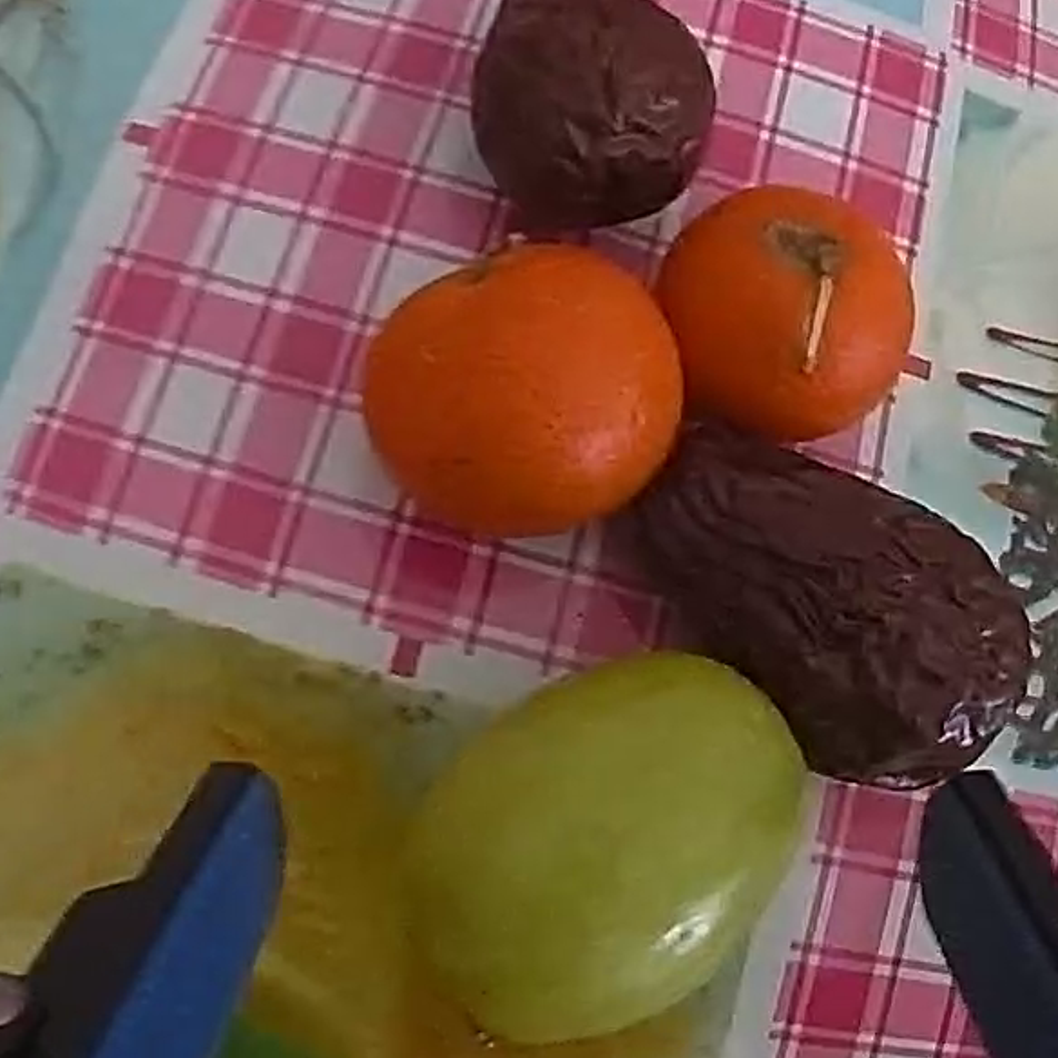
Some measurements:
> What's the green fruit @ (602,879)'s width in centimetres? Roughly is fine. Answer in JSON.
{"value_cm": 5}
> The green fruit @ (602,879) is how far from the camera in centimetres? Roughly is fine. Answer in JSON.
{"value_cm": 11}
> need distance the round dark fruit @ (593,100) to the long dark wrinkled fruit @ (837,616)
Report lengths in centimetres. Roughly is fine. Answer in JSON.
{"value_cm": 7}
